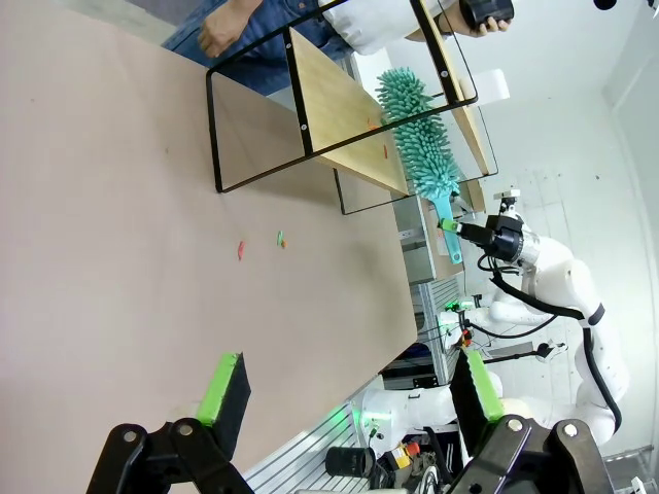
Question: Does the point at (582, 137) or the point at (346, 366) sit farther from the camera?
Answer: point at (582, 137)

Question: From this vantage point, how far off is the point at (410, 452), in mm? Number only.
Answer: 1043

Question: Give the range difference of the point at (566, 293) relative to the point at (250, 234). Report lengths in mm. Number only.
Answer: 89

